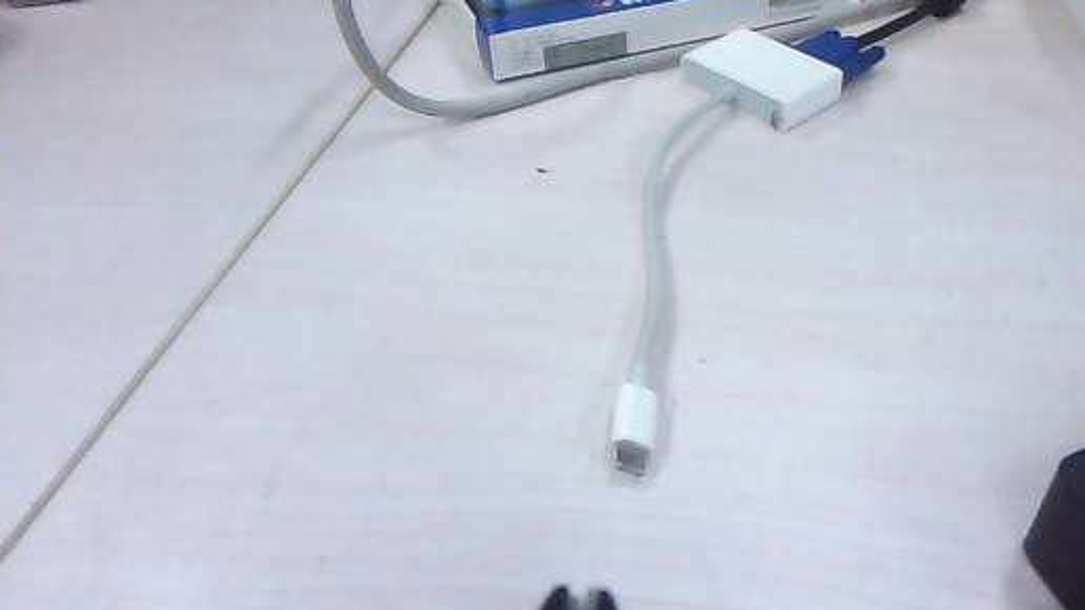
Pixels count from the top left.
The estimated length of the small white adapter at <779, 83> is 6.1 cm.
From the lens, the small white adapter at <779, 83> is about 39.3 cm away.
